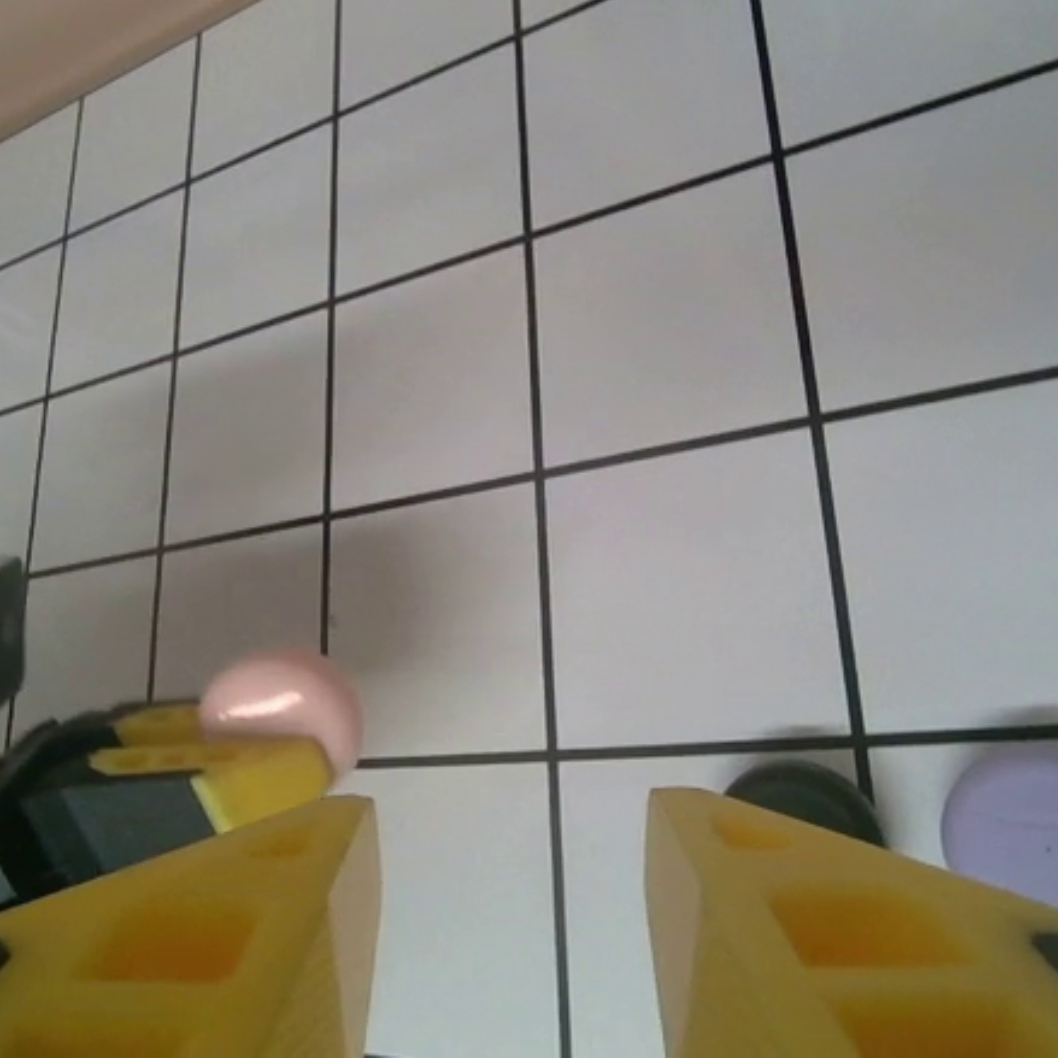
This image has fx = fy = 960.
Q: I need the width of the white tile at (639, 83).
A: 14.4 centimetres
B: 9.3 centimetres
C: 3.9 centimetres
D: 6.0 centimetres
A: B: 9.3 centimetres
Q: Give me the depth of the white tile at (639, 83).
A: 143.8 centimetres
B: 73.2 centimetres
C: 37.3 centimetres
A: C: 37.3 centimetres
